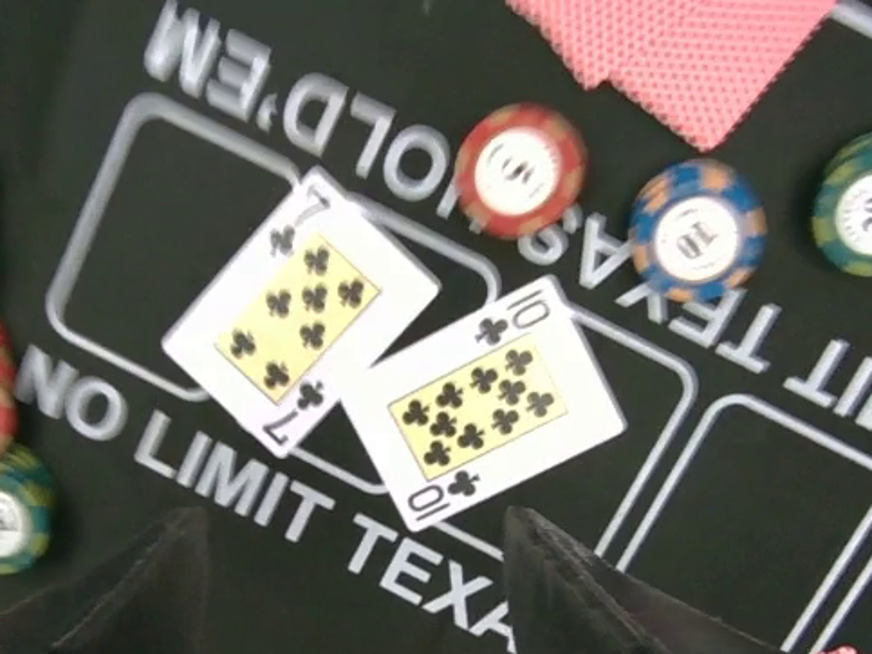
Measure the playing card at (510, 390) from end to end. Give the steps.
True span ≈ 8.7 cm
Edges: (374, 459), (589, 352)
Apparent span = √((589 - 374)² + (459 - 352)²) = 240 px
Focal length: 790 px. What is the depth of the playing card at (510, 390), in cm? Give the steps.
Depth = focal length · true span / apparent span = 790 · 8.7 / 240 = 28.6 cm
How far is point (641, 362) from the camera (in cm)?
28.0
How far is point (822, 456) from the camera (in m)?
0.278
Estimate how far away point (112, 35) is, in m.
0.282
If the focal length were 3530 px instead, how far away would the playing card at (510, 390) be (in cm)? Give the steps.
Depth = focal length · true span / apparent span = 3530 · 8.7 / 240 = 128.0 cm
